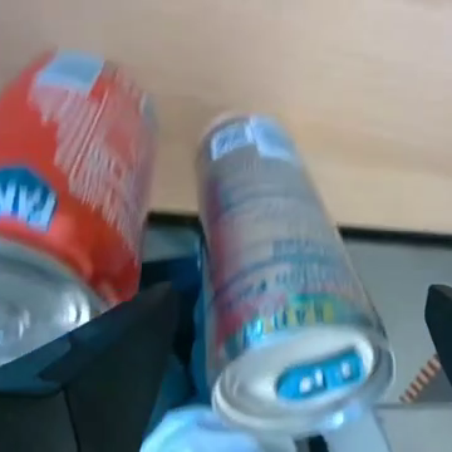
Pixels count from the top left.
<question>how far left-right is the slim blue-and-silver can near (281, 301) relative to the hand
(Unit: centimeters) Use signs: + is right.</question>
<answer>-0.6</answer>
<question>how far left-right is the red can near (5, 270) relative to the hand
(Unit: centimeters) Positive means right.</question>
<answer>-6.9</answer>
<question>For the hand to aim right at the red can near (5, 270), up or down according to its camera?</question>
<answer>up</answer>
